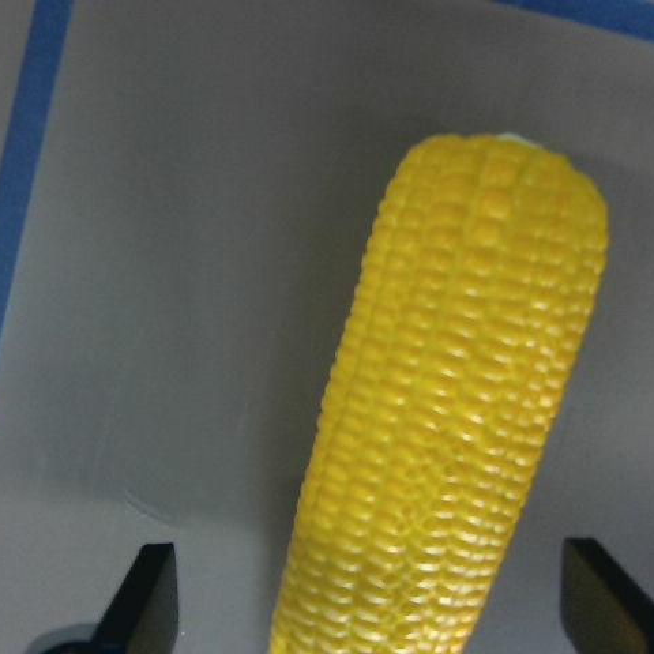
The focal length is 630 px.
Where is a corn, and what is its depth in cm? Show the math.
Pixel: (484, 259)
Edge pixels: (330, 378), (544, 439)
Size in pixels = sqrt((544 - 330)^2 + (439 - 378)^2) = 223 px
Real size: about 4.8 cm
Distance = focal length * real size / size in pixels = 630 * 4.8 / 223 = 13.6 cm
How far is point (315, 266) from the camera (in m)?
0.168
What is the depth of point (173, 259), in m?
0.168
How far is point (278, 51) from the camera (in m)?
0.163
